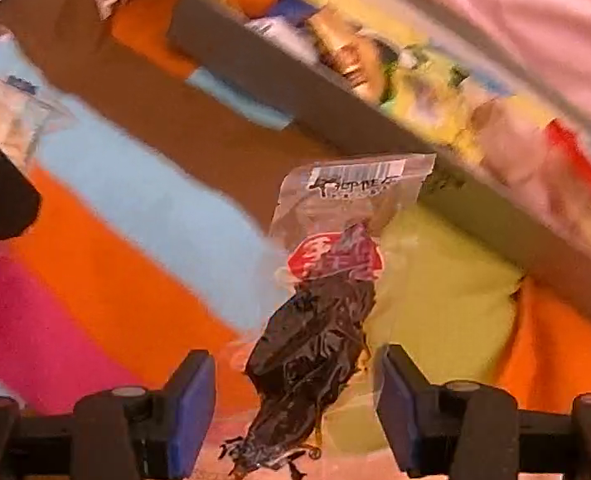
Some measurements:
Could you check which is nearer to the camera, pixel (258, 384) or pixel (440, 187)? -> pixel (258, 384)
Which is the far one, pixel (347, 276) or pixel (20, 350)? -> pixel (20, 350)
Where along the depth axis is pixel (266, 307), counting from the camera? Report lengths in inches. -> 9.4 in
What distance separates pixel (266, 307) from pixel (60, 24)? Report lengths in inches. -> 7.2 in
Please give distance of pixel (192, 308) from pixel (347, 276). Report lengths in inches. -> 3.5 in
